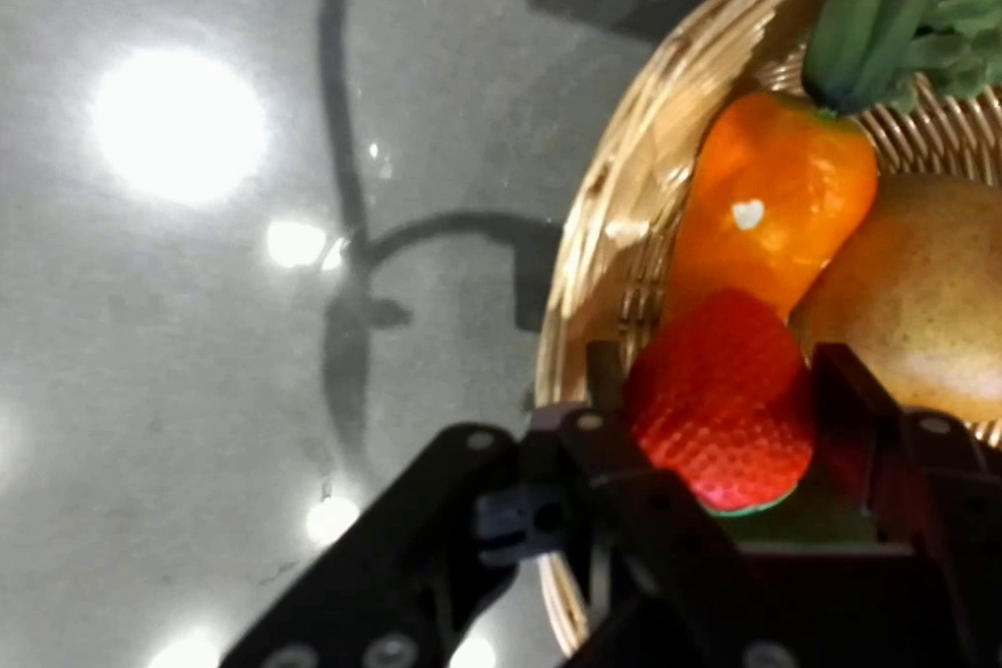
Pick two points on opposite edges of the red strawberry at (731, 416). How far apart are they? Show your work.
Real span ≈ 4.4 cm
Opposite edges: (671, 322), (784, 498)
Span in the image = √((784 − 671)² + (498 − 322)²) = 209 px
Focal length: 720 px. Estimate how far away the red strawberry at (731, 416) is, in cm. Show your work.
Depth = focal length × real span / span in the image = 720 × 4.4 / 209 = 15.2 cm
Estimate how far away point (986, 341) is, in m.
0.158
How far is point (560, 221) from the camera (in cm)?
20.8
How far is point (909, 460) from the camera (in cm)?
11.8
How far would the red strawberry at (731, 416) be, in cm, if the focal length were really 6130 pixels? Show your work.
Depth = focal length × real span / span in the image = 6130 × 4.4 / 209 = 129.1 cm
